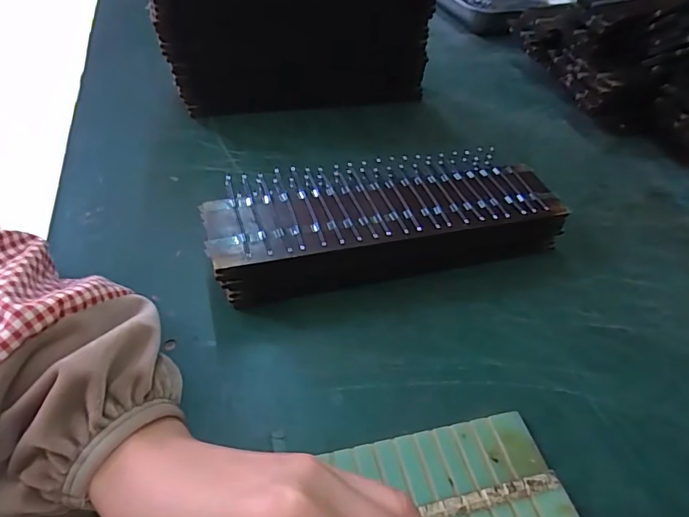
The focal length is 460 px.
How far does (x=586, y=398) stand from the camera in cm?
29.9

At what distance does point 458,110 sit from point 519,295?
29.2 centimetres

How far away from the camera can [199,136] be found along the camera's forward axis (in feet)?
1.508

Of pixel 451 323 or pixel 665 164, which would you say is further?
pixel 665 164

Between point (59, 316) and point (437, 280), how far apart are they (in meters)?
0.248

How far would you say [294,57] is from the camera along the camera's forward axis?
0.547 m

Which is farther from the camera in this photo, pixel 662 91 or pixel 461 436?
pixel 662 91

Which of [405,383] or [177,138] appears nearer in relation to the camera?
[405,383]

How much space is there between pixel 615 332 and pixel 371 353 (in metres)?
0.182

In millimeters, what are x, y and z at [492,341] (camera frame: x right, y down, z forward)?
(103, 58, 324)

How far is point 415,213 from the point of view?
34.2 centimetres

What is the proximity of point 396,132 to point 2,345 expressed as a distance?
1.371ft

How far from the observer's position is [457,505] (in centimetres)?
23.8

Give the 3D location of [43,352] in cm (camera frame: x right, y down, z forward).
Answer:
(-13.8, 4.3, 21.2)

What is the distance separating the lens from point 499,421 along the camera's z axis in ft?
0.906

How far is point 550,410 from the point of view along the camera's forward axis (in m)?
0.291

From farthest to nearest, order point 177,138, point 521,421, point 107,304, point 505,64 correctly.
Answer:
point 505,64, point 177,138, point 521,421, point 107,304

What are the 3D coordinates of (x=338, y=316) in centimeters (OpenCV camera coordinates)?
(-0.4, 4.1, 32.7)

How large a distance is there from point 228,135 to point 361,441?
33.1cm

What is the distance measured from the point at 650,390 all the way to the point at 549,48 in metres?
0.444

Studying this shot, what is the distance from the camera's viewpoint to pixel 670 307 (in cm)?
36.1

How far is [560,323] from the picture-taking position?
0.339m

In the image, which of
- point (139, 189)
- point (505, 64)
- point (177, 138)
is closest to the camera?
point (139, 189)
